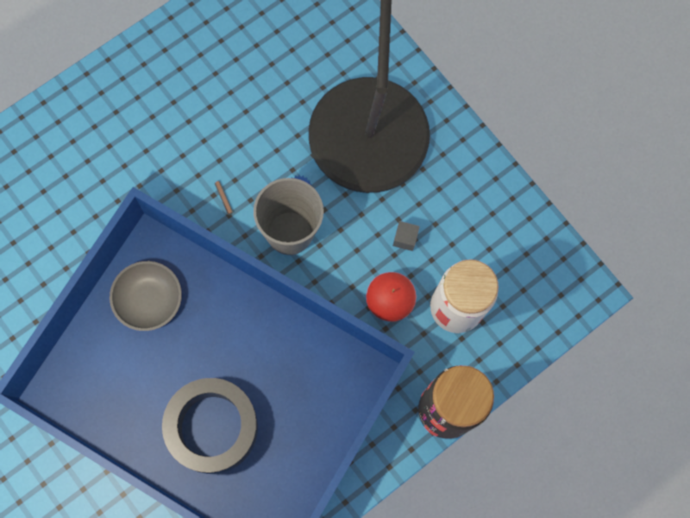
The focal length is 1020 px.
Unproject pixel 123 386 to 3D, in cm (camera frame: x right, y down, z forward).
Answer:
(-27.4, 15.8, 126.9)

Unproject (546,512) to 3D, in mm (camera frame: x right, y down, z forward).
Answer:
(382, 480, 1941)

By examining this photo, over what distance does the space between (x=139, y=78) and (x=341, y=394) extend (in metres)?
0.503

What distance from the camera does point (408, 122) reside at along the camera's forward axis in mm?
1353

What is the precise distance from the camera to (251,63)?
1.386 metres

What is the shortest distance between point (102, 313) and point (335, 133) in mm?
380

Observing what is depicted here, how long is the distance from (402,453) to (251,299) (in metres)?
0.271

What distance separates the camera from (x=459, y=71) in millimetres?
2162

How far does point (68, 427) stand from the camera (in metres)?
1.254

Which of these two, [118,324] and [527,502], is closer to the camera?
[118,324]

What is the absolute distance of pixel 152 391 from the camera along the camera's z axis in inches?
49.94

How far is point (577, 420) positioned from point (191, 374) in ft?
3.193

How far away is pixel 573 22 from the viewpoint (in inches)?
86.59

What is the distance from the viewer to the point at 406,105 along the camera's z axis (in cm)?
135.9

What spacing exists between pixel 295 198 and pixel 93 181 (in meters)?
0.271

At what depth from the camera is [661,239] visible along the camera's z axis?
208.4 cm

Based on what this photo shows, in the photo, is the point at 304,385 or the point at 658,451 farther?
the point at 658,451

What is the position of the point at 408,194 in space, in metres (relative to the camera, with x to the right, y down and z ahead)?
(0.083, -0.085, 1.347)

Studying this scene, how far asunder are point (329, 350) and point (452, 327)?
0.157 metres

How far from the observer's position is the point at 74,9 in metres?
2.168
